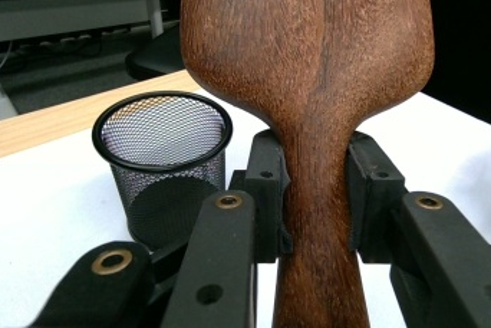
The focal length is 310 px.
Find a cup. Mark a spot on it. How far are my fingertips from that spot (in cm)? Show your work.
Where the fingertips would meet: at (317, 161), depth ≈ 11.2 cm
Cup: at (161, 133), depth ≈ 25.5 cm
Forward = object depth - fingertip depth = 25.5 - 11.2 = 14.3 cm
Right of the fingertips ≈ -11.5 cm
Down from the fingertips ≈ -2.1 cm
Distance = √(forward² + right² + down²) = √(14.3² + (-11.5)² + (-2.1)²) = 18.5 cm
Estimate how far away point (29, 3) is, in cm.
122.3
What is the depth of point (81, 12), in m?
1.368
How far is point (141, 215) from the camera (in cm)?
21.9
